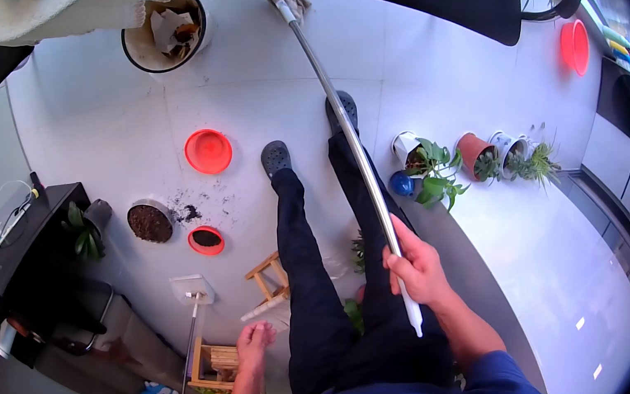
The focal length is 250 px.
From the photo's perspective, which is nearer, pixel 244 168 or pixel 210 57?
pixel 210 57

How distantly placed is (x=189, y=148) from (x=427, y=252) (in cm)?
82.4

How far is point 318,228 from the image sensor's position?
115.2 cm

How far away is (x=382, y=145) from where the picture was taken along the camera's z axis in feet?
3.156

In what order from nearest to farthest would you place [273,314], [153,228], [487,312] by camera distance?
[487,312] → [153,228] → [273,314]

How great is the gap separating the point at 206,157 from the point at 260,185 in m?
0.239

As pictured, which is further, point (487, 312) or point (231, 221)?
point (231, 221)

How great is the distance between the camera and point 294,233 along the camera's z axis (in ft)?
2.444

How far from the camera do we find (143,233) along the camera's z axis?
0.913 meters

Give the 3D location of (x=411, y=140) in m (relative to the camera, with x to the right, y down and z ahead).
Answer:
(0.351, -0.198, 0.856)

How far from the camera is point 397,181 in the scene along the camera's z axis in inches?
40.12

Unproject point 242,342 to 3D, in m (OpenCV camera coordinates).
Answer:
(-0.150, 0.323, 0.474)

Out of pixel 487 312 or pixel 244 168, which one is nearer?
pixel 487 312

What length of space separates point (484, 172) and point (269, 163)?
88.4 cm

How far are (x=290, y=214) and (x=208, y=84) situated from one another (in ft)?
1.710

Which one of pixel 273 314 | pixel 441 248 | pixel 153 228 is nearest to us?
pixel 441 248

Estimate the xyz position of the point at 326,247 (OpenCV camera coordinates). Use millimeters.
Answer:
(55, 242, 1213)

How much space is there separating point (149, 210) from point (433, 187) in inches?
42.57

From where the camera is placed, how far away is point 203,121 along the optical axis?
809 millimetres

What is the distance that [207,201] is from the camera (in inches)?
39.67

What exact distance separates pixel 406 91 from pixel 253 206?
0.775m

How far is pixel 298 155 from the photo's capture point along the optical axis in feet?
3.148

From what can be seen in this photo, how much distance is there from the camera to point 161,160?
2.840ft
